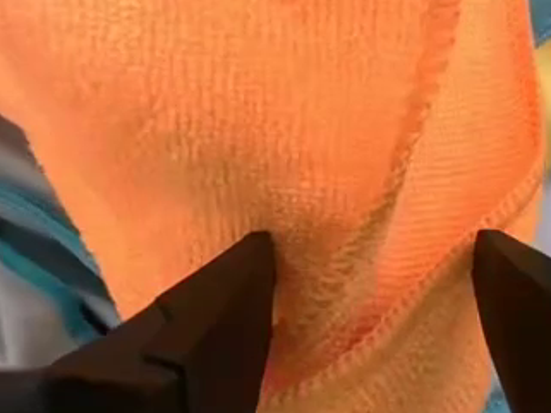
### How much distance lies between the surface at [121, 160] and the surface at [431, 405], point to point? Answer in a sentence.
The estimated distance from the surface at [431, 405] to the surface at [121, 160] is 7.9 cm.

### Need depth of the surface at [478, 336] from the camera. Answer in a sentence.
Seen from the camera, the surface at [478, 336] lies at a depth of 11.4 cm.

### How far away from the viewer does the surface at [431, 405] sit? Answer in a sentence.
The surface at [431, 405] appears at a camera distance of 11.3 cm.

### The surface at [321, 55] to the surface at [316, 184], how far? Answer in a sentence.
The actual distance between the surface at [321, 55] and the surface at [316, 184] is close to 2.3 cm.

